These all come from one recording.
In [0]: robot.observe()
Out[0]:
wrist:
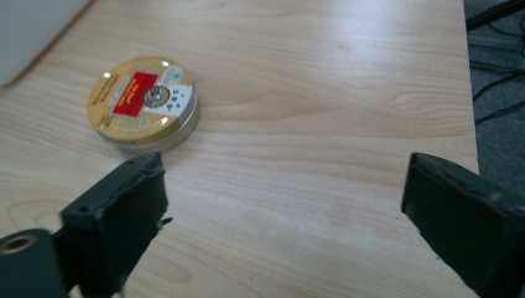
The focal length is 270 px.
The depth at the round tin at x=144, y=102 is 171 mm.
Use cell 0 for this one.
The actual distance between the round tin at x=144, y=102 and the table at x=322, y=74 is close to 129 mm.
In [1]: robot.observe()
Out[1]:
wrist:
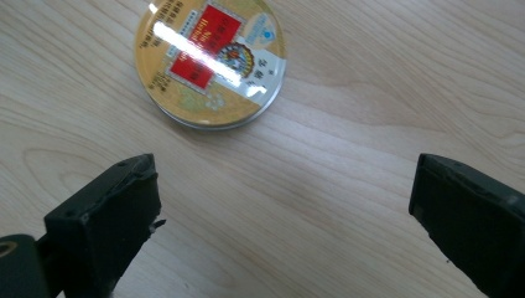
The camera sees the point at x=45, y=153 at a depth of 132 mm.
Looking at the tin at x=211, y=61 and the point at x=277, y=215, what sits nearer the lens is the tin at x=211, y=61.
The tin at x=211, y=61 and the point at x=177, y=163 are 54 mm apart.
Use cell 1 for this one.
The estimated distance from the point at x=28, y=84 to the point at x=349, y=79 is 168 mm.
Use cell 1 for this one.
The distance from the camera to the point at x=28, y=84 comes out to 134 mm.
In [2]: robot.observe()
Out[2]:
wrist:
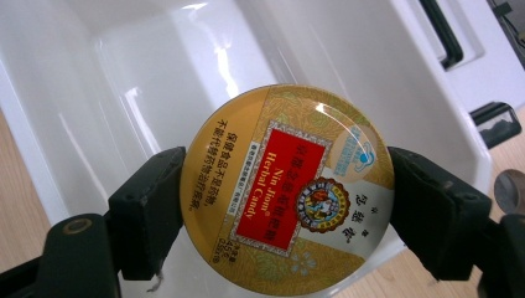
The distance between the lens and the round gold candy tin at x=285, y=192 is 73 mm.
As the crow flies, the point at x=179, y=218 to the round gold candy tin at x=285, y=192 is 34 mm.
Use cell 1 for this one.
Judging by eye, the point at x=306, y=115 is 147 mm from the camera.
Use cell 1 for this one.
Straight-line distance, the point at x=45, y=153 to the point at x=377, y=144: 173 mm.
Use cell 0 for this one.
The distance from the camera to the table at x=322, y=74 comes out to 206 mm.
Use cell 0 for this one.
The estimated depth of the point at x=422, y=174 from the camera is 80 mm.
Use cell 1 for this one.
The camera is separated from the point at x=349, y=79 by 152 mm.
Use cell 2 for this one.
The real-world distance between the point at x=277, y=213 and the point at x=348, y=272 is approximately 27 mm.
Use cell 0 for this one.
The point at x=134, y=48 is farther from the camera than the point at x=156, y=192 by 151 mm.
